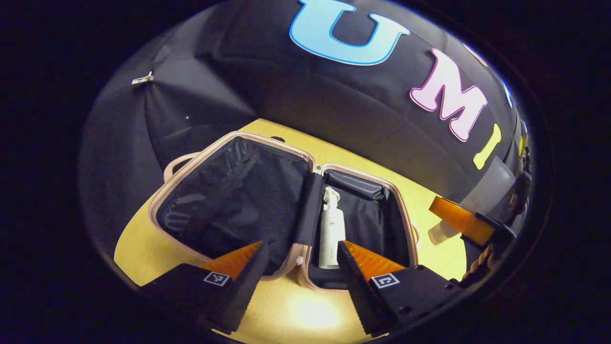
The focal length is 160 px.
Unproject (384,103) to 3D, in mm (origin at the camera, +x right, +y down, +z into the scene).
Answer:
(215, -231, 359)

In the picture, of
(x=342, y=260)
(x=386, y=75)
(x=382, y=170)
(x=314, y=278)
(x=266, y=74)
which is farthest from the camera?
(x=382, y=170)

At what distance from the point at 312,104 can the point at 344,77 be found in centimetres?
14.5

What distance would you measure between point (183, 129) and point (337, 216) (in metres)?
0.630

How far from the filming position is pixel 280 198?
0.255 m

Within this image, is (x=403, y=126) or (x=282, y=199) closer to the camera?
(x=282, y=199)

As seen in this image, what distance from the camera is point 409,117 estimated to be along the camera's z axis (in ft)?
1.194

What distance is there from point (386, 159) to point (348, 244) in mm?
507

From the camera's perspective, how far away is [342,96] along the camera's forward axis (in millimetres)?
382

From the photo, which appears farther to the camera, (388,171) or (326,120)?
(388,171)

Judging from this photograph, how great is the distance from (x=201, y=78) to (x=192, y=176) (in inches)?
16.75

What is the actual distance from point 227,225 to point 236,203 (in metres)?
0.044

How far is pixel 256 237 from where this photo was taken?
187 mm

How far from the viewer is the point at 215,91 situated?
396 millimetres

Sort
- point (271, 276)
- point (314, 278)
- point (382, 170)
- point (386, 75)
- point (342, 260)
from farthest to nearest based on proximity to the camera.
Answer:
point (382, 170)
point (386, 75)
point (314, 278)
point (271, 276)
point (342, 260)

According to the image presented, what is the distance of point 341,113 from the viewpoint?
434 millimetres

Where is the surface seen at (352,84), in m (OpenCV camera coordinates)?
(0.117, -0.279, 0.342)

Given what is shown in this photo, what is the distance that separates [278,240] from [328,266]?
0.104m

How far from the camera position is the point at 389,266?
8.0 centimetres

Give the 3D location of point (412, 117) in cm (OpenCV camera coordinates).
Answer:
(31.2, -19.9, 35.9)

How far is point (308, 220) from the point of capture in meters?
0.223

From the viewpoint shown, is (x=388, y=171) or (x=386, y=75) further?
(x=388, y=171)

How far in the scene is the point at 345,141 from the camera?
0.527 meters
